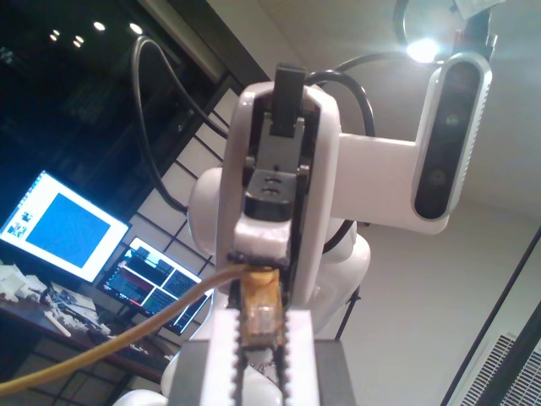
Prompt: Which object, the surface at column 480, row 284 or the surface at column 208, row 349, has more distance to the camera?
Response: The surface at column 480, row 284.

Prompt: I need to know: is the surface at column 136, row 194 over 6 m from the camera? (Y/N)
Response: N

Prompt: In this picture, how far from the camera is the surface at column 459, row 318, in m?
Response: The surface at column 459, row 318 sits about 3.23 m away.

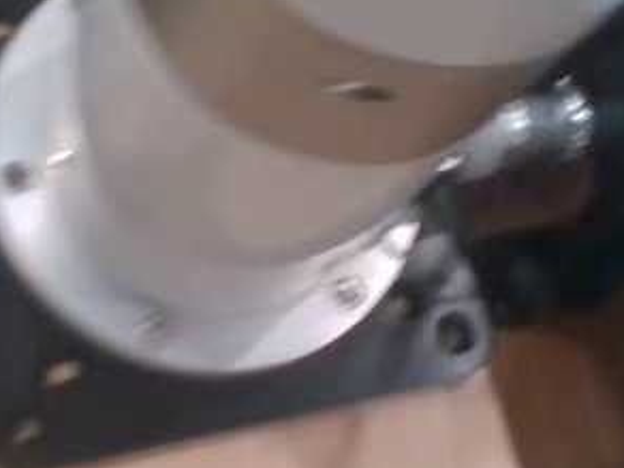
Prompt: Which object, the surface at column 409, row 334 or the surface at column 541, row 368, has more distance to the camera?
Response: The surface at column 541, row 368.

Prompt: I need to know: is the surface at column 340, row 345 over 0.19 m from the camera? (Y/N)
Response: Y

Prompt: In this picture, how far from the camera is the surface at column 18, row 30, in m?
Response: The surface at column 18, row 30 sits about 0.36 m away.

